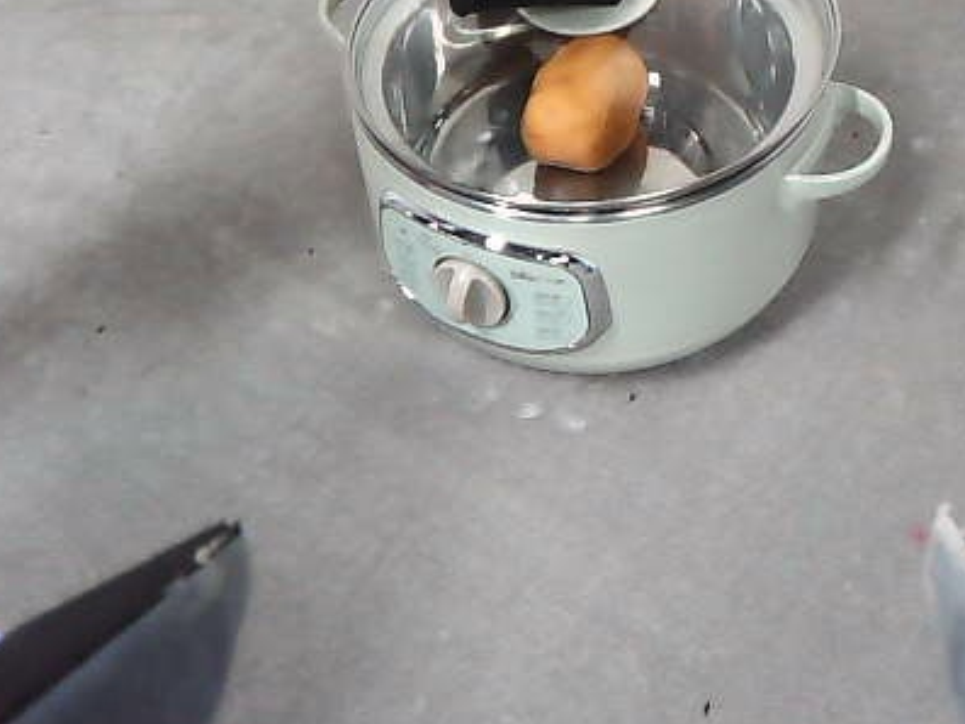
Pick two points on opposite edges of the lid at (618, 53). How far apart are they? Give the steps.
Physical size ~ 24.0 cm
Opposite edges: (351, 53), (834, 53)
Size in pixels = 834 - 351 = 483 px
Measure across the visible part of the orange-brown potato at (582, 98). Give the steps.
Physical size ~ 5.9 cm
Opposite edges: (533, 85), (640, 115)
Size in pixels = sqrt((640 - 533)**2 + (115 - 85)**2) = 111 px
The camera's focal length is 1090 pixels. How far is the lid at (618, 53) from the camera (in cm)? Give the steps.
Distance = focal length * physical size / size in pixels = 1090 * 24.0 / 483 = 54.2 cm
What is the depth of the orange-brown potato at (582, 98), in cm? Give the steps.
Distance = focal length * physical size / size in pixels = 1090 * 5.9 / 111 = 57.9 cm
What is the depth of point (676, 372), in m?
0.580
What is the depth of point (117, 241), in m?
0.644
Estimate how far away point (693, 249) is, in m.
0.494
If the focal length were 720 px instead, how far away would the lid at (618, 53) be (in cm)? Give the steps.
Distance = focal length * physical size / size in pixels = 720 * 24.0 / 483 = 35.8 cm
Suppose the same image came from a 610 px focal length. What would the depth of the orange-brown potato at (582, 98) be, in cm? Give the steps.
Distance = focal length * physical size / size in pixels = 610 * 5.9 / 111 = 32.4 cm
